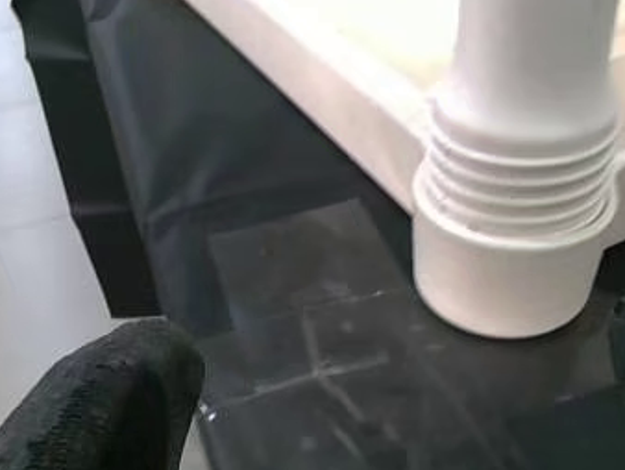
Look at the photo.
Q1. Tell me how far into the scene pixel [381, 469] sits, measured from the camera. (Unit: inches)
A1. 6.9 inches

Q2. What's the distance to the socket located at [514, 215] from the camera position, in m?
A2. 0.181 meters

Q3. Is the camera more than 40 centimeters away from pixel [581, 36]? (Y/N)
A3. N

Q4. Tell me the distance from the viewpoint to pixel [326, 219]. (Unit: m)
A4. 0.253 meters

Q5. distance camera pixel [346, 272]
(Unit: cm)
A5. 23.2 centimeters

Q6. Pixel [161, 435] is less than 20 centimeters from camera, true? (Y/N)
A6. Y

